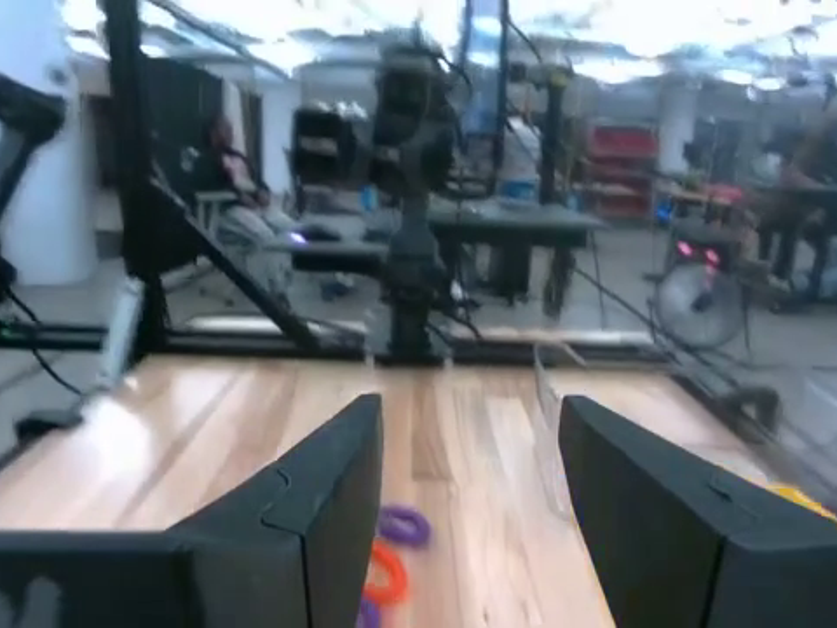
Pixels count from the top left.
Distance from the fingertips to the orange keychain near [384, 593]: 12.5 inches.
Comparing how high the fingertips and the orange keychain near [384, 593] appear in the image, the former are higher.
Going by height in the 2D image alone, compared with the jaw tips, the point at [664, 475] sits lower.
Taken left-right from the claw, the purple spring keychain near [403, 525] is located 0.9 inches left.
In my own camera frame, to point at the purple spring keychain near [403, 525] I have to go down.
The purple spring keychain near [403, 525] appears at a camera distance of 17.6 inches.
